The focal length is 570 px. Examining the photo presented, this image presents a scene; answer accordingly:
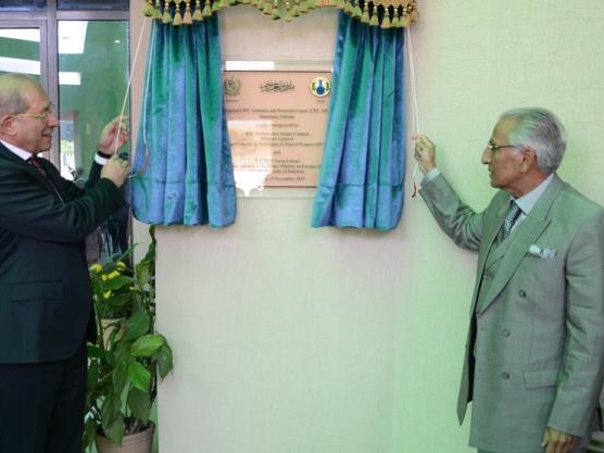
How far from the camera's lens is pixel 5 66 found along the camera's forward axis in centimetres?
446

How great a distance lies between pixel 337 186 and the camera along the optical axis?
1908 millimetres

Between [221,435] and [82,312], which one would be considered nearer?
[82,312]

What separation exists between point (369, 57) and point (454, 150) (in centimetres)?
42

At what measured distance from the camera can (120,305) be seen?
241 cm

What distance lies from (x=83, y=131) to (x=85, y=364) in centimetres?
306

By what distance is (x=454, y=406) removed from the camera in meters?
2.03

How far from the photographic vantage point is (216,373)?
2099 mm

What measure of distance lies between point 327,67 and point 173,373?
1229 millimetres

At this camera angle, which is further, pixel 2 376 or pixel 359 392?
pixel 359 392

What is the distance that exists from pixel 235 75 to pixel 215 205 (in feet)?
1.49

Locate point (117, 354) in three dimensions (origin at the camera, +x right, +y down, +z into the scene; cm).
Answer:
(-69, 48, 211)

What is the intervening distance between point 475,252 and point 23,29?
159 inches

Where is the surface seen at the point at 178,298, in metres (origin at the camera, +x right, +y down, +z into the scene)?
(-0.45, 0.26, 2.06)

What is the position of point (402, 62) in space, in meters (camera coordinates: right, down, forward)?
(0.34, -0.55, 1.90)

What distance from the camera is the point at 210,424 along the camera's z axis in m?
2.12

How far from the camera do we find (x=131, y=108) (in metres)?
3.23

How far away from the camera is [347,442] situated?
2127mm

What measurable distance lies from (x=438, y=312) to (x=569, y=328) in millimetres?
587

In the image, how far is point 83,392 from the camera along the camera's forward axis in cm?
194
